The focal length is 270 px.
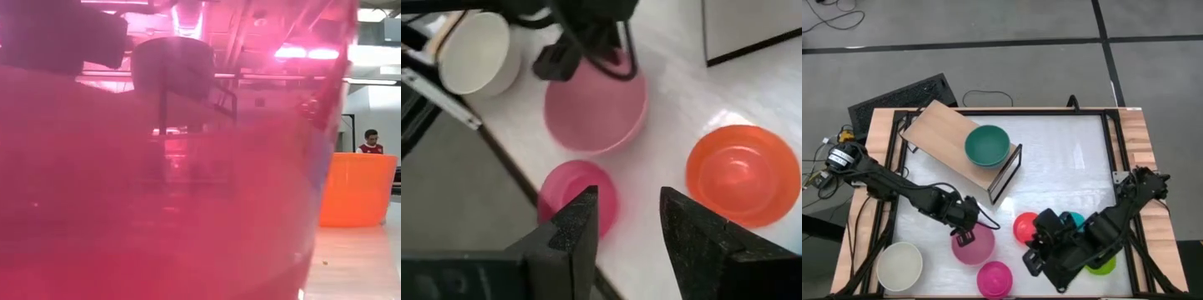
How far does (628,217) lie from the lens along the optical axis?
38.9 centimetres

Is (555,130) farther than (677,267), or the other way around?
(555,130)

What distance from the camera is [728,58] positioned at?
15.17 inches

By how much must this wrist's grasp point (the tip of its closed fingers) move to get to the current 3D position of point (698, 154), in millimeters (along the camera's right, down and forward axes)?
(117, -13, 242)

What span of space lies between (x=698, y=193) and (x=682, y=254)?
280mm

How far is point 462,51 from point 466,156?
107.0 centimetres

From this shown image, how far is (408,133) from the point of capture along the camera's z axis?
0.582 metres

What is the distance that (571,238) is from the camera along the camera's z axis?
0.064m

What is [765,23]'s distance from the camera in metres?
0.377

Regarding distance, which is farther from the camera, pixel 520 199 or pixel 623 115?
pixel 520 199

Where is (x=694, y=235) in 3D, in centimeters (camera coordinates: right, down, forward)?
(2.5, 2.3, 7.1)

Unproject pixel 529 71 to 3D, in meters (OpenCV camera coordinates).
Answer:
(-0.144, -0.155, 0.533)

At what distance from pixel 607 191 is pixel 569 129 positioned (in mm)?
109

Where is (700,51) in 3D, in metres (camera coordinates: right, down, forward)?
(0.152, -0.152, 0.406)

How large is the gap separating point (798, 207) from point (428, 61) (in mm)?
643

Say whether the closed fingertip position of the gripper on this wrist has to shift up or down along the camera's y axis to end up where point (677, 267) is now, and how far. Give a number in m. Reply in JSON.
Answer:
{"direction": "down", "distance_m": 0.019}

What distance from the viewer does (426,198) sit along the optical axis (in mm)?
1482

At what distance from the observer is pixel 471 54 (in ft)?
1.697

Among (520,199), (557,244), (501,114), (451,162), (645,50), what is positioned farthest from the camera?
(451,162)

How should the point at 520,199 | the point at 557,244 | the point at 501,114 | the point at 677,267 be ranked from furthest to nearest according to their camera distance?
the point at 520,199 → the point at 501,114 → the point at 677,267 → the point at 557,244

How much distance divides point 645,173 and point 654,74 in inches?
6.33

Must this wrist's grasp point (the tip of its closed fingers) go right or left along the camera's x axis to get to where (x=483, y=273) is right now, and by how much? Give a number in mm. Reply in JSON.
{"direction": "left", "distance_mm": 27}

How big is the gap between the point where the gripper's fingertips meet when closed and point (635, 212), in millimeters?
290

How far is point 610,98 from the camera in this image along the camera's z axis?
42.3 centimetres

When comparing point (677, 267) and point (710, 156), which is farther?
point (710, 156)

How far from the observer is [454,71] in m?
0.502

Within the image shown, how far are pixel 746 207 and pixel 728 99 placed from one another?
0.495 feet
